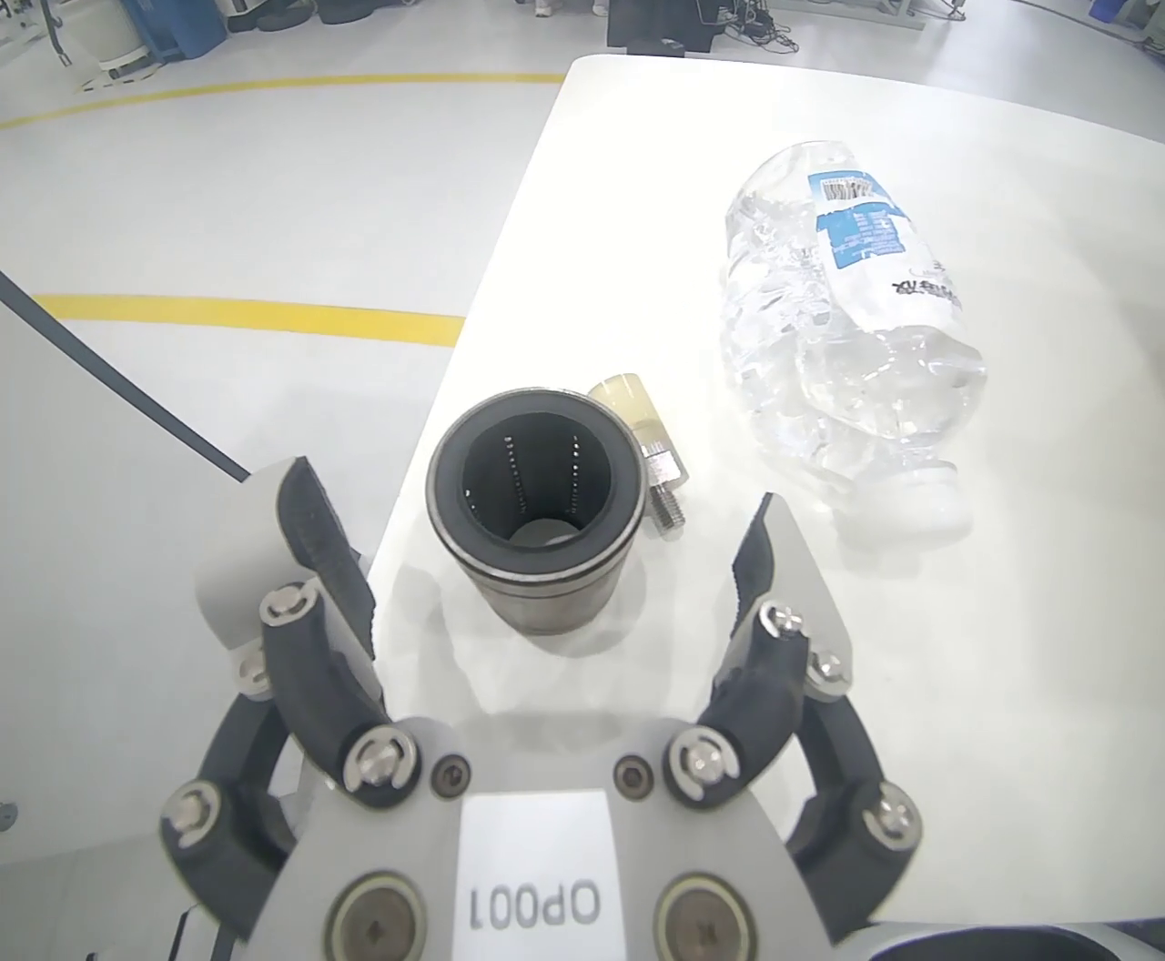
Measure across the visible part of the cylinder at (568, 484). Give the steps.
Physical size ~ 5.0 cm
Edge pixels: (462, 567), (632, 435)
Apparent size = sqrt((632 - 462)**2 + (567 - 435)**2) = 215 px
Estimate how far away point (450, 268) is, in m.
1.182
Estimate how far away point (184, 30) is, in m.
2.061
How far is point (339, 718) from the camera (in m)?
0.065
